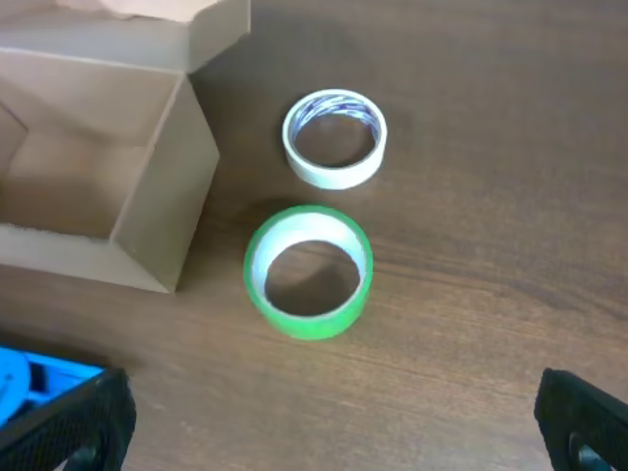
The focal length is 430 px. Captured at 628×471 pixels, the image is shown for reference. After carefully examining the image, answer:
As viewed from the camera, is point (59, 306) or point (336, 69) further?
point (336, 69)

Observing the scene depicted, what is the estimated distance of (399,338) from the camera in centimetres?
31.9

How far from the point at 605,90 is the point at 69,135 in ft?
1.692

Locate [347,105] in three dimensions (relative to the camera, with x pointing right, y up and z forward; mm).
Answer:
(32, 122, 395)

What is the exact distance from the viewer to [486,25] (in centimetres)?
44.1

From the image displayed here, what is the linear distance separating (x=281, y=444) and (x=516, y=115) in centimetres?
35.1

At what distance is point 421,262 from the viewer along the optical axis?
0.342 metres

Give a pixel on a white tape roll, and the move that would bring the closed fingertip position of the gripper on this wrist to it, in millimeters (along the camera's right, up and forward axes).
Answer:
(335,138), offset (15, 125, 299)

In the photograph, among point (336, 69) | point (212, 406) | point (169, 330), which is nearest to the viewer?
point (212, 406)

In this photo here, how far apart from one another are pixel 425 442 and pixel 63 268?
0.295 m

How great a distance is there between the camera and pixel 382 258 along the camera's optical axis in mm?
344

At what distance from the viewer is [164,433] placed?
0.304 meters

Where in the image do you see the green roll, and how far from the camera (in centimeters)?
(310, 272), 34.3 centimeters

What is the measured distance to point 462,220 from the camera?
1.161ft

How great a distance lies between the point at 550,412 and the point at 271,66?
413mm

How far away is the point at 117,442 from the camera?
0.090 metres

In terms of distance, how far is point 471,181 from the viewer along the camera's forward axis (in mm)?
368

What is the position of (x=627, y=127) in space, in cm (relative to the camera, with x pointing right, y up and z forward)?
(29.8, 10.3, 38.2)

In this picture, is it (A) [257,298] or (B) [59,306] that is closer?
(A) [257,298]
